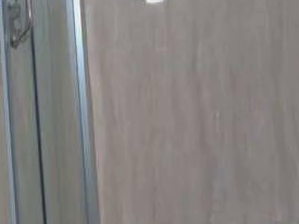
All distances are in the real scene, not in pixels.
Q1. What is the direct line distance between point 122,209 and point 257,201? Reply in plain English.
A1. Close to 17.1 inches.

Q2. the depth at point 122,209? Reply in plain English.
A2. Close to 44.7 inches.

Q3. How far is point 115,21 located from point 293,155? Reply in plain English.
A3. My estimate is 26.5 inches.

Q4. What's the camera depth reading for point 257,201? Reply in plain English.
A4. That's 43.4 inches.

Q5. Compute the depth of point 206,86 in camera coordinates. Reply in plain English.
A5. It's 45.9 inches away.

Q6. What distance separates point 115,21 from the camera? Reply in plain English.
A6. 48.0 inches or so.

